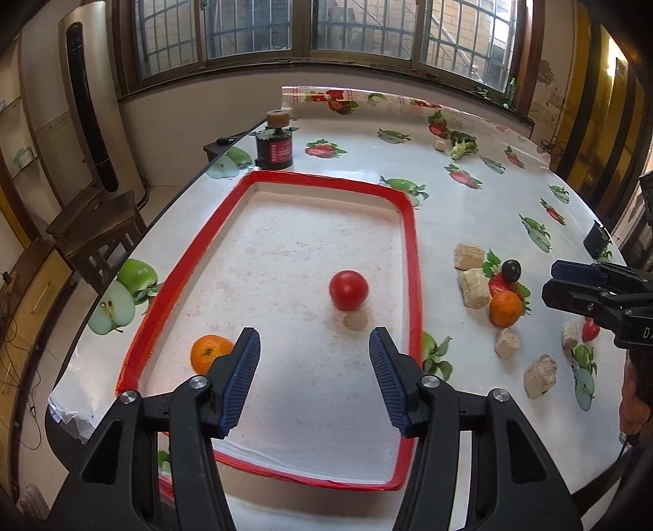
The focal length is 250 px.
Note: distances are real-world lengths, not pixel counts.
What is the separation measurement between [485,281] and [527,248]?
0.171m

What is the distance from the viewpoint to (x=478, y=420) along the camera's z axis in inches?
2.33

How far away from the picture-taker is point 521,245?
276mm

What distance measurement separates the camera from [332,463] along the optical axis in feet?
0.425

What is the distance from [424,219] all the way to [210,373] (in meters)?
0.297

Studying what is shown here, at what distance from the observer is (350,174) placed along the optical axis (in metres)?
0.360

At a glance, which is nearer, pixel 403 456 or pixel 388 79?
pixel 403 456

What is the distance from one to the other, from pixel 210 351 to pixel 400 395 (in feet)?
0.411

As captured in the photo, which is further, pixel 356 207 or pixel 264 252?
pixel 356 207

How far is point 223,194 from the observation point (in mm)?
315

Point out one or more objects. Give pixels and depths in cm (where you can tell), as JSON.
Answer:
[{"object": "red-rimmed white tray", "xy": [411, 253], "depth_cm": 22.6}, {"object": "orange", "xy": [210, 353]}, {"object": "red tomato", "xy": [348, 289], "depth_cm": 19.3}]

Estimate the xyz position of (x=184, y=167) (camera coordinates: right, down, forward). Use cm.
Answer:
(-97.1, -75.4, 161.0)

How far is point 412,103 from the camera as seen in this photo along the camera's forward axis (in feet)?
1.526

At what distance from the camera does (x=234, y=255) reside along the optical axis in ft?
0.807

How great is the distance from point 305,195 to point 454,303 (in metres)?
0.218

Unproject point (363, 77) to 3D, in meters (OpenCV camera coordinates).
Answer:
(0.254, -0.980, 1.007)

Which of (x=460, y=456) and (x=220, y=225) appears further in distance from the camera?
(x=220, y=225)

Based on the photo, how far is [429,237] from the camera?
27.4 centimetres
